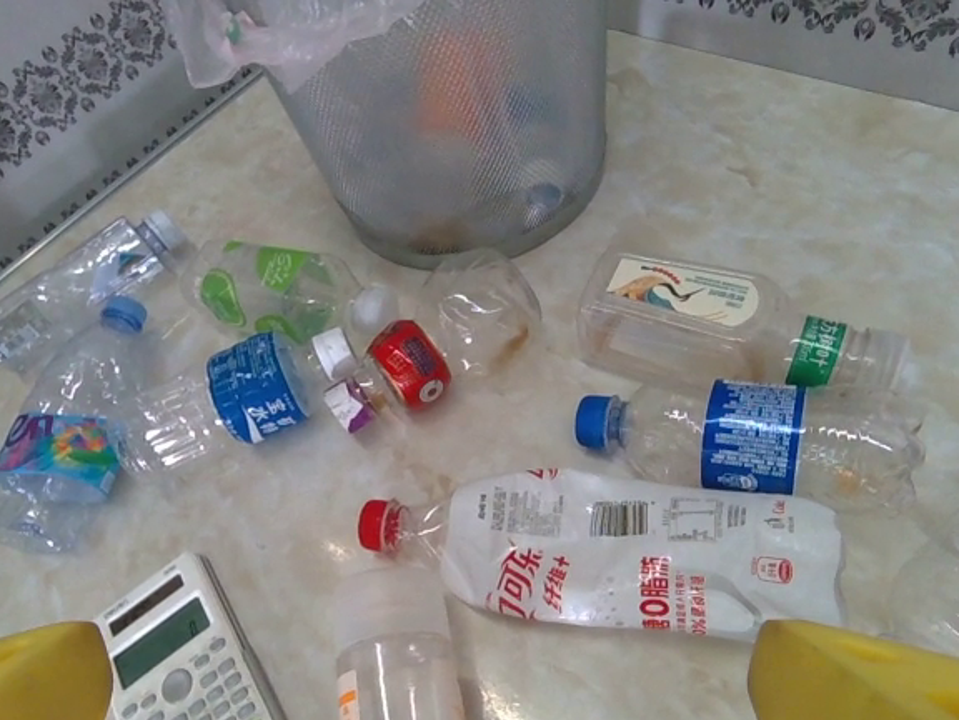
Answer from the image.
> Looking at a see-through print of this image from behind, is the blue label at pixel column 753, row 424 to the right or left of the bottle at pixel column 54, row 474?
left
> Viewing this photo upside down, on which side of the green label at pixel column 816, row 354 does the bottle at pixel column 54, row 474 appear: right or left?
right
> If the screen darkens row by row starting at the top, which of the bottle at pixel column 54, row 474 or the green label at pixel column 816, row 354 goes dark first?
the green label
